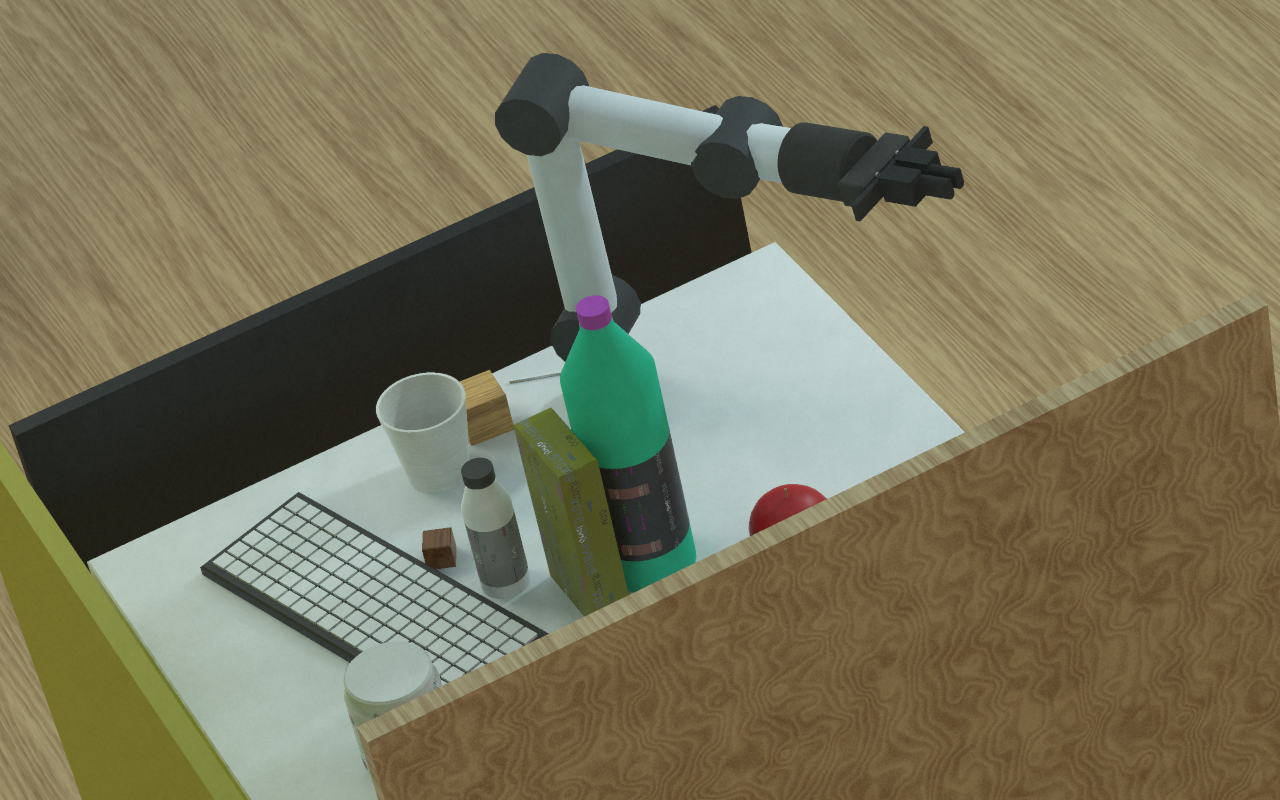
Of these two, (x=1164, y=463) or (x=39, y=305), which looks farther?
(x=39, y=305)

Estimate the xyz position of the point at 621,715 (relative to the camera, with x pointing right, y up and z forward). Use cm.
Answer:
(-1.4, -24.0, 330.3)

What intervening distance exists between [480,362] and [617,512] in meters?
0.503

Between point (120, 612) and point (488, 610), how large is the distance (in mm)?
377

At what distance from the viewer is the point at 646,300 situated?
14.769 feet

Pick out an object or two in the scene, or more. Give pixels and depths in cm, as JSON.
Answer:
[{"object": "bottle", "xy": [493, 532], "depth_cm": 401.4}, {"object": "keyboard", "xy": [362, 591], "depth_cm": 408.7}]

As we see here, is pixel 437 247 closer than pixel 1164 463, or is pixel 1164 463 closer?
pixel 1164 463

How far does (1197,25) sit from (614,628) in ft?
8.467

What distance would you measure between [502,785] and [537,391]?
1.055 metres

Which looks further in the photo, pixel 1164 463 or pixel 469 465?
pixel 469 465

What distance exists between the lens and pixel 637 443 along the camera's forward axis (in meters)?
3.928

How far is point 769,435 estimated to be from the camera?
418.3 cm

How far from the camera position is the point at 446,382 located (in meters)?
4.193

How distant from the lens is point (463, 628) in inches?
158.28

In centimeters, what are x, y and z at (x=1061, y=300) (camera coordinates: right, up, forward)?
(51.1, 12.1, 525.2)

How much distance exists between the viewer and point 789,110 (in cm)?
564.3

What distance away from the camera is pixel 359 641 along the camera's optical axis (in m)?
4.031

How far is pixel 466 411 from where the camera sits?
13.706 ft
